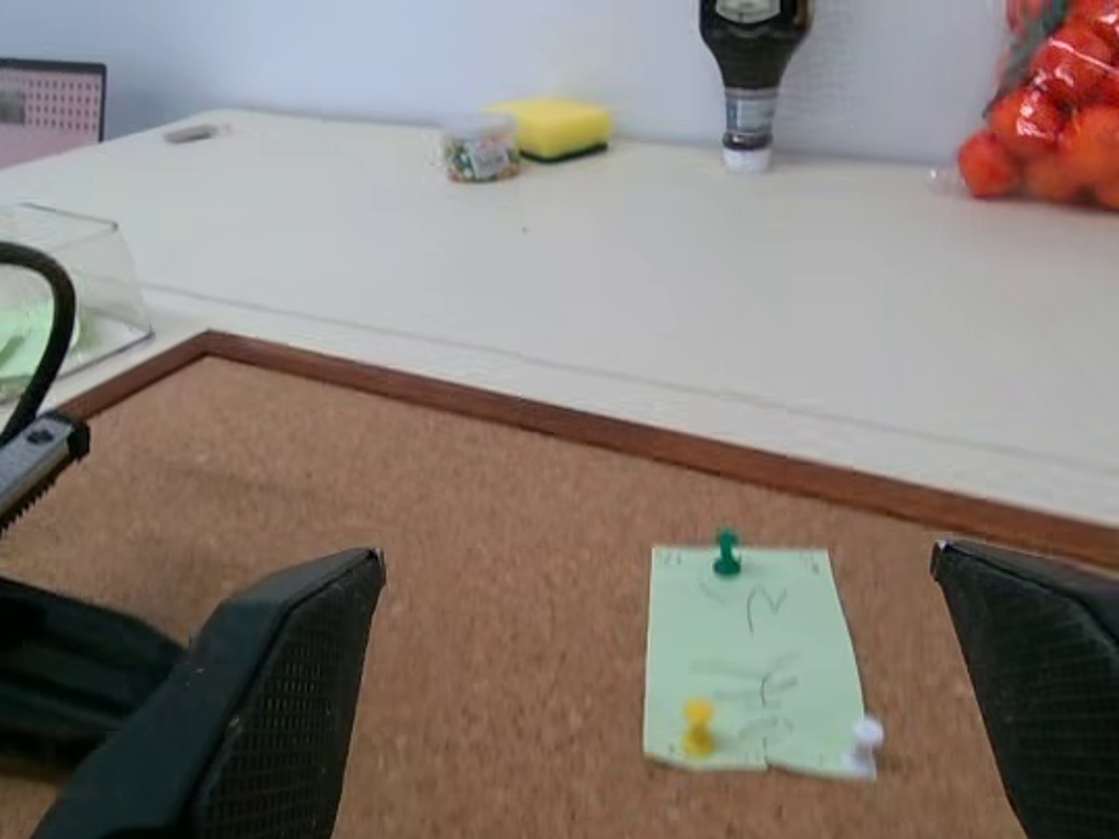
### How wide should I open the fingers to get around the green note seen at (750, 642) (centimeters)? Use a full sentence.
Side to side, the width of the green note seen at (750, 642) is about 5.1 centimeters.

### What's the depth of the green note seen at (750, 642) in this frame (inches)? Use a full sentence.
Seen from the camera, the green note seen at (750, 642) lies at a depth of 8.2 inches.

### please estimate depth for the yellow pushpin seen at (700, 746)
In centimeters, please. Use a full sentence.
The estimated depth of the yellow pushpin seen at (700, 746) from the camera is 18.3 centimeters.

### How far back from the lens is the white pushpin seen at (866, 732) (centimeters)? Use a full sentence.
The distance from the camera to the white pushpin seen at (866, 732) is 18.1 centimeters.

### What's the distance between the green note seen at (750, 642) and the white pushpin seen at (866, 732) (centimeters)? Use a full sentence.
Between the green note seen at (750, 642) and the white pushpin seen at (866, 732), the distance is 3.7 centimeters.

